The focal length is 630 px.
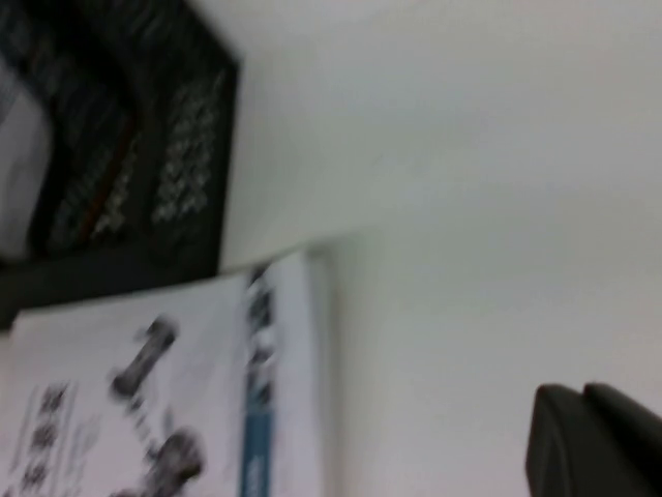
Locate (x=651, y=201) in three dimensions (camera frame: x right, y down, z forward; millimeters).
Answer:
(185, -35, 363)

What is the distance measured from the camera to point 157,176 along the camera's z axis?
43.9cm

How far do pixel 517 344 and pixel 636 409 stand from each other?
0.259 meters

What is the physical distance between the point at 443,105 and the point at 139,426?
0.307 metres

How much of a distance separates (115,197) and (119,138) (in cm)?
6.3

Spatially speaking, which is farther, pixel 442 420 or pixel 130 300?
pixel 130 300

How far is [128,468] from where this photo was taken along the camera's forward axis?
39.3cm

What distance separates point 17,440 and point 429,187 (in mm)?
337

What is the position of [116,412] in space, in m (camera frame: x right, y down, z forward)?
(-0.140, 0.099, 0.417)

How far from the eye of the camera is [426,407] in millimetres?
360

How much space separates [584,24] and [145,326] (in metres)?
0.375

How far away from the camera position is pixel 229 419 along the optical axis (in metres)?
0.389

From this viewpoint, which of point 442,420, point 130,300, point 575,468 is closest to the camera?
point 575,468

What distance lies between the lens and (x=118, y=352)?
43.9 centimetres

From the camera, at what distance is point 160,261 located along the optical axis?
16.32 inches

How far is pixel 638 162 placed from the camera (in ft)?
1.241

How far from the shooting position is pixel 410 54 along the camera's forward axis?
50.1 centimetres

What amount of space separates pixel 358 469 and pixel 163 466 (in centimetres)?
12.1

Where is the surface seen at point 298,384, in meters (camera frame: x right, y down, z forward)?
(-0.019, 0.075, 0.386)

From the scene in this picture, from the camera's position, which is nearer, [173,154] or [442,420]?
[442,420]

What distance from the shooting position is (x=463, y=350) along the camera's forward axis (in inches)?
14.43

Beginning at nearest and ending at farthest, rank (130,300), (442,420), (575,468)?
(575,468) → (442,420) → (130,300)
